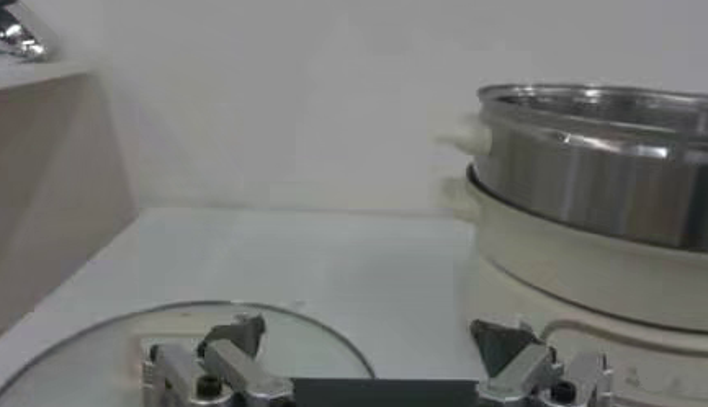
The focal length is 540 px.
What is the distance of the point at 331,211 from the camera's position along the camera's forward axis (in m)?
0.80

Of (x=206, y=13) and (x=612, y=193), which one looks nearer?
(x=612, y=193)

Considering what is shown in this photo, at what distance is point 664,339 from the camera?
345 mm

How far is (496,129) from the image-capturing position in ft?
1.35

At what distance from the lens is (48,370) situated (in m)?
0.45

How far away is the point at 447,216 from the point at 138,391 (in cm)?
49.9

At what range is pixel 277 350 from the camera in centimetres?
48.1

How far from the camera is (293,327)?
51.9cm

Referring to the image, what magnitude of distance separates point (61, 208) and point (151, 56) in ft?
0.92

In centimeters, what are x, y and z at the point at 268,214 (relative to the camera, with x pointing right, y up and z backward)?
(-12.4, -1.6, -78.1)

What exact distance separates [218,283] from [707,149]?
46.8cm

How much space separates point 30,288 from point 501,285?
0.78 m

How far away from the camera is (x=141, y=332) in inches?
19.88

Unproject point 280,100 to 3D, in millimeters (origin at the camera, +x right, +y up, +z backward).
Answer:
(-104, 145, -759)

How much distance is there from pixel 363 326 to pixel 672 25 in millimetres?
576

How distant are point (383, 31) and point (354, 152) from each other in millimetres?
172

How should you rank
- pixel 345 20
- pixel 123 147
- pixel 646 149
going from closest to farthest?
pixel 646 149, pixel 345 20, pixel 123 147

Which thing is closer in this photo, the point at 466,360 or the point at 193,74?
the point at 466,360

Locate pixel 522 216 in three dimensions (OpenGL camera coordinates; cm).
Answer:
(12.1, -0.9, -38.9)

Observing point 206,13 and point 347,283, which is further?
point 206,13

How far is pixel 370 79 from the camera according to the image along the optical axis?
2.449ft

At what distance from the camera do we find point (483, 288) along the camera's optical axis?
46.2 cm

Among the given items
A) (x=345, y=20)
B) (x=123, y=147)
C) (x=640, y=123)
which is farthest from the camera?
(x=123, y=147)
